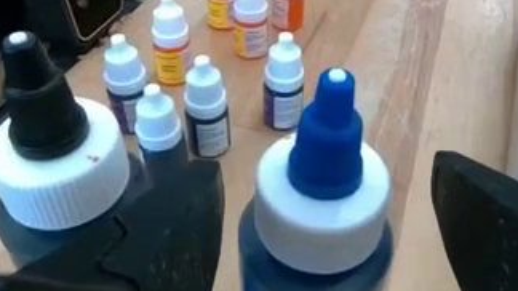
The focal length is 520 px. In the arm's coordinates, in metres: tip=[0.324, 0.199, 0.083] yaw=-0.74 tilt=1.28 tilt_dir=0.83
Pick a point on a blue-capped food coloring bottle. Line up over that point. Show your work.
Blue-capped food coloring bottle: pixel (318, 194)
Spot straight below the gripper: (330, 170)
Error right in the image ≈ -0.003 m
Error up in the image ≈ -0.011 m
Image right, in the arm's axes = (cos(yaw), sin(yaw)) = (cos(-0.74), sin(-0.74)) = (0.738, -0.674)
Image up, in the arm's axes = (-sin(yaw), cos(yaw)) = (0.674, 0.738)
Move = error right × image right + error up × image up = -0.003 × (0.738, -0.674) + (-0.011) × (0.674, 0.738) = (-0.010, -0.006) m
Goal = tip + move = (0.324, 0.199) + (-0.010, -0.006) = (0.314, 0.193) m
Length of the move = √((-0.010)² + (-0.006)²) = 0.012 m
Lined up to begin with (within 0.02 m)? 0.012 < 0.02, so yes
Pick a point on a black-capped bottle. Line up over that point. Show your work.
Black-capped bottle: pixel (51, 147)
Spot straight below the gripper: (330, 170)
Error right in the image ≈ -0.056 m
Error up in the image ≈ -0.001 m
Image right, in the arm's axes = (cos(yaw), sin(yaw)) = (cos(-0.74), sin(-0.74)) = (0.738, -0.674)
Image up, in the arm's axes = (-sin(yaw), cos(yaw)) = (0.674, 0.738)
Move = error right × image right + error up × image up = -0.056 × (0.738, -0.674) + (-0.001) × (0.674, 0.738) = (-0.042, 0.037) m
Goal = tip + move = (0.324, 0.199) + (-0.042, 0.037) = (0.282, 0.236) m
Length of the move = √((-0.042)² + 0.037²) = 0.056 m
Lined up to begin with (within 0.02 m)? 0.056 ≥ 0.02, so no
